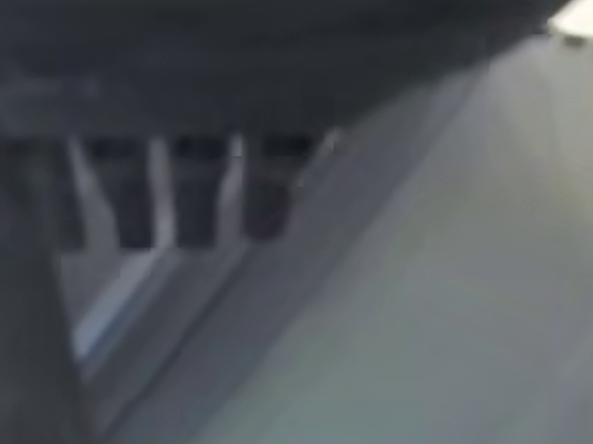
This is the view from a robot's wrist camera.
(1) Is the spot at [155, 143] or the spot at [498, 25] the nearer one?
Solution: the spot at [498, 25]
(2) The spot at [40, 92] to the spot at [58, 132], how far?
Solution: 8 mm
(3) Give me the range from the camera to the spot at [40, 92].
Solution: 56 mm
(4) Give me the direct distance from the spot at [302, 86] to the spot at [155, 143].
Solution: 43 mm
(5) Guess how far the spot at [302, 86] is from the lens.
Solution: 63 mm
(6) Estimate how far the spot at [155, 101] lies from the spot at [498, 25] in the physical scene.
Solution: 34 mm
